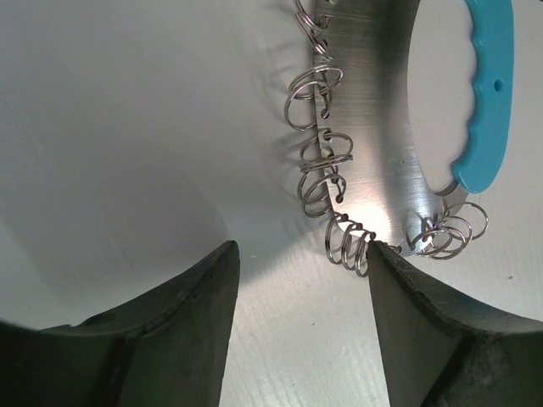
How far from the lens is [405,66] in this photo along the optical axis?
0.17 metres

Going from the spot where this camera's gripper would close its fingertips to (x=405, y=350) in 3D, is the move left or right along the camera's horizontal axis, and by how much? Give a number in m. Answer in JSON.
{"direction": "right", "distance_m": 0.022}

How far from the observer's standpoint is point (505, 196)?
0.21 m

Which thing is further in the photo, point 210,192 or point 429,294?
point 210,192

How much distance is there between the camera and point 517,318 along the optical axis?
0.07 m

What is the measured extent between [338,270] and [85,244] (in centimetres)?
10.6

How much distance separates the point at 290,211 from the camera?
160 millimetres

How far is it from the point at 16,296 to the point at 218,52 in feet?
0.36

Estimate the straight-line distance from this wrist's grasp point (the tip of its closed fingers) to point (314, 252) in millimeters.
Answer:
20

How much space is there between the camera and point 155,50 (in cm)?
13.3

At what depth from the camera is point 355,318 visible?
18.1 cm

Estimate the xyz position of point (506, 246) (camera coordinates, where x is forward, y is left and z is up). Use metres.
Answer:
(0.214, -0.147, -0.027)

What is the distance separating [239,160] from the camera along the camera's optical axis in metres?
0.15

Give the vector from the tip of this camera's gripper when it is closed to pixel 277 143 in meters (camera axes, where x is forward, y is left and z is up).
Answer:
(0.005, 0.010, 0.043)

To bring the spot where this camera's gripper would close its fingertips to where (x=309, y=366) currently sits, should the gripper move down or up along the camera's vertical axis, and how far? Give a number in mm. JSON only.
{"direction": "down", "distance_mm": 61}

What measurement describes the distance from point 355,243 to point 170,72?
4.28 inches

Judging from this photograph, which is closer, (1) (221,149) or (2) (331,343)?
(1) (221,149)

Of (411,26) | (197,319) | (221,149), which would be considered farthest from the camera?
(411,26)

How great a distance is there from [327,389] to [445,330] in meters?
0.14

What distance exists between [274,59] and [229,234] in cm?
7.3

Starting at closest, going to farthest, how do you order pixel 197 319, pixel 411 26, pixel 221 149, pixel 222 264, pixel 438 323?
pixel 438 323, pixel 197 319, pixel 222 264, pixel 221 149, pixel 411 26

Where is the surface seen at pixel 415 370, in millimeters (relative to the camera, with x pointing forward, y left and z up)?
(82, -34, -39)

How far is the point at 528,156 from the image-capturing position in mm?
209

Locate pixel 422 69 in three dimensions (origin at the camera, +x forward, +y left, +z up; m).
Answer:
(0.172, -0.074, 0.065)

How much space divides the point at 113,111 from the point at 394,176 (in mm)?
125

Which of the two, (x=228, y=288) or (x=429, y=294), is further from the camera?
(x=228, y=288)

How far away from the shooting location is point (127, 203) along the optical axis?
0.452ft
